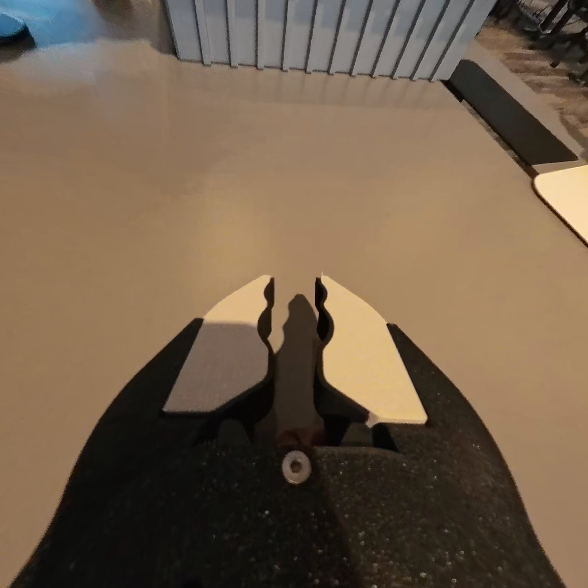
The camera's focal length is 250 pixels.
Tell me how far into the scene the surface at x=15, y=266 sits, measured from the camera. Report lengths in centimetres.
approx. 16.0 centimetres
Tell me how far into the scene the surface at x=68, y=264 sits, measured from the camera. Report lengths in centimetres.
approx. 16.6 centimetres
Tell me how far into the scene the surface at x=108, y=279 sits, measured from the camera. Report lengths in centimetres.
approx. 16.6 centimetres
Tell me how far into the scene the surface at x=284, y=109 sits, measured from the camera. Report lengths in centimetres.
approx. 28.1 centimetres
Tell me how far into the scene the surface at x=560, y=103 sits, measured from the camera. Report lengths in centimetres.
approx. 229.0 centimetres
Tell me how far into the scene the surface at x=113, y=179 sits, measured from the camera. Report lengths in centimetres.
approx. 20.3 centimetres
